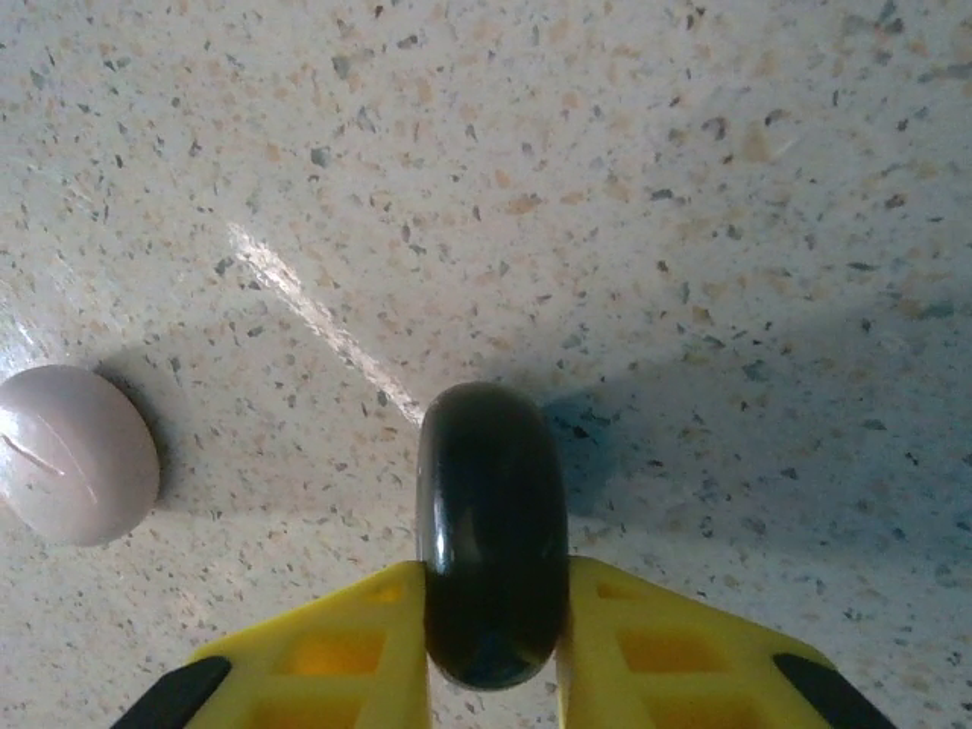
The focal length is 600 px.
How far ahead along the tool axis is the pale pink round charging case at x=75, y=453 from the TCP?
~5.0 cm.

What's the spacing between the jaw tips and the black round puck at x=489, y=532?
~1.7 cm.

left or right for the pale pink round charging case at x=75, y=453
Left.

